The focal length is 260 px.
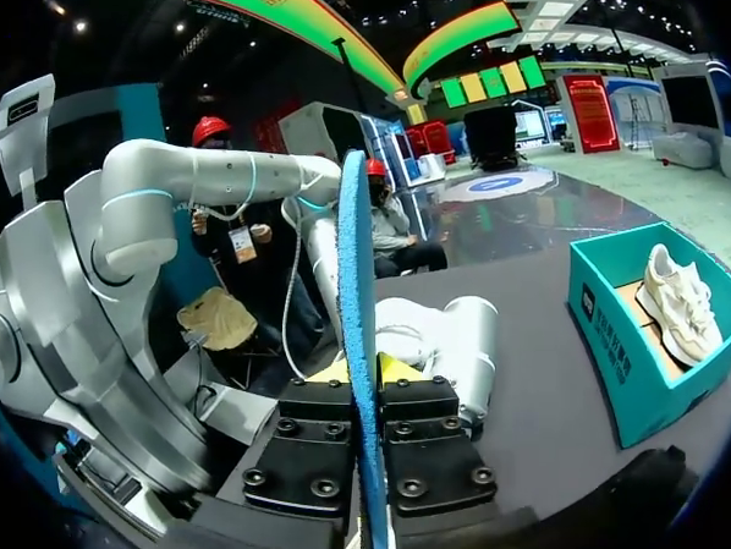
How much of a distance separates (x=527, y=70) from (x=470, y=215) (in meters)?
5.609

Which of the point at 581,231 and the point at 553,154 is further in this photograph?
the point at 553,154

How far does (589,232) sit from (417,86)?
6.647 meters

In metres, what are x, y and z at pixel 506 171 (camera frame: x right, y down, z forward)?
(3.584, -2.562, 5.490)

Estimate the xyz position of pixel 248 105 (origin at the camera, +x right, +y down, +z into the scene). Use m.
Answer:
(-3.159, -4.457, 5.334)

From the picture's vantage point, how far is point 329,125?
4670 mm

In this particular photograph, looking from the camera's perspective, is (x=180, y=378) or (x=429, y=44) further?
(x=429, y=44)

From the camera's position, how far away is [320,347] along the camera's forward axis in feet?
2.121

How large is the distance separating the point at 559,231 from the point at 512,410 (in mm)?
2858

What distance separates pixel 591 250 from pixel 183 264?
8.528 feet

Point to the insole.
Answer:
[357, 345]

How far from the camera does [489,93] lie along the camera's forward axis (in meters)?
5.445

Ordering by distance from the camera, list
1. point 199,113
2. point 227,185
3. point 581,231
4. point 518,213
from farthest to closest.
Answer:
point 199,113 > point 518,213 > point 581,231 > point 227,185

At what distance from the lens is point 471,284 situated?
0.681 m

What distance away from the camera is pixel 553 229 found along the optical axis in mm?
2390

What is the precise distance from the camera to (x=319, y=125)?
176.48 inches

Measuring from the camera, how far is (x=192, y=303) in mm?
1872

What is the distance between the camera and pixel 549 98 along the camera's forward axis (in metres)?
4.611
